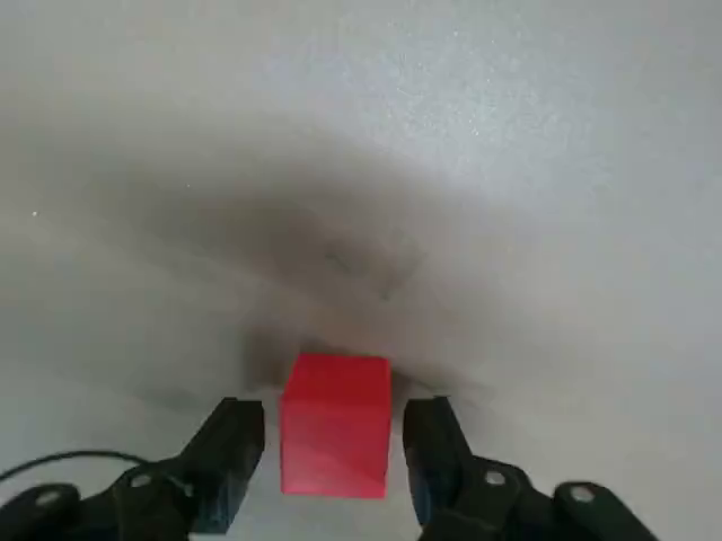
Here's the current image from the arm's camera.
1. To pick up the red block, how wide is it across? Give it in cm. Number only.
3.3
